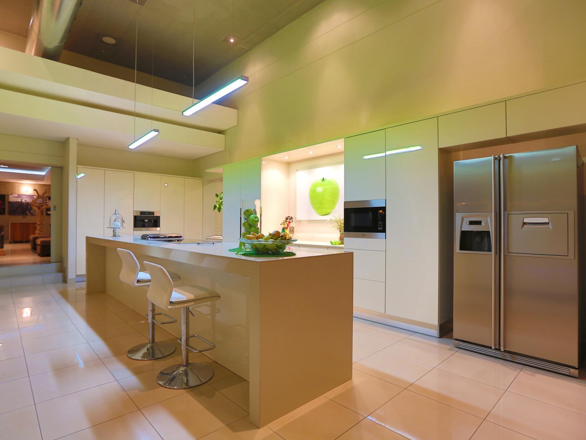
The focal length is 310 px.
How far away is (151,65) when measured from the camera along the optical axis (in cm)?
675

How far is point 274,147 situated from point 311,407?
4631 millimetres

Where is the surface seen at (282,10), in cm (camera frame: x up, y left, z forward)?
(337, 18, 501)

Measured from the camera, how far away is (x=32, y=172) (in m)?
10.1

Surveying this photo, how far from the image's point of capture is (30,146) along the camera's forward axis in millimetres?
5758

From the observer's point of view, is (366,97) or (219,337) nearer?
(219,337)

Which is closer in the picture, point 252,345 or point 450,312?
point 252,345

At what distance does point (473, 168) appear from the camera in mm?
2973

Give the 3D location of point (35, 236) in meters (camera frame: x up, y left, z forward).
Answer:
(-0.57, 8.77, 10.26)

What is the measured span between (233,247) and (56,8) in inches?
155

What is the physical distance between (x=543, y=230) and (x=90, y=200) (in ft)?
23.0

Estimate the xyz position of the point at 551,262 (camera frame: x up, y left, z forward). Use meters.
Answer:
(-0.33, -2.05, 2.56)

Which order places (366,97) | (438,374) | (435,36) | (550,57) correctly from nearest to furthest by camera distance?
(438,374), (550,57), (435,36), (366,97)

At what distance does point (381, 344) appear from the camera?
3.09 m

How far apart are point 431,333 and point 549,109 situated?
229 centimetres

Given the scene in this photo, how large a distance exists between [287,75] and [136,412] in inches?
208

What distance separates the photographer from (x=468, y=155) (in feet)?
11.7

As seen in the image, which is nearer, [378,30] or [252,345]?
[252,345]

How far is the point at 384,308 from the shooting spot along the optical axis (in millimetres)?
3635

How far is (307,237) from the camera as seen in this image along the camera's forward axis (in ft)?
17.3

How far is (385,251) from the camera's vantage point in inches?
143

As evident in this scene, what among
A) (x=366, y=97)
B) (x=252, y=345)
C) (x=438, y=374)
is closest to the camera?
(x=252, y=345)

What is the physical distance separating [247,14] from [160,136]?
2.70 metres
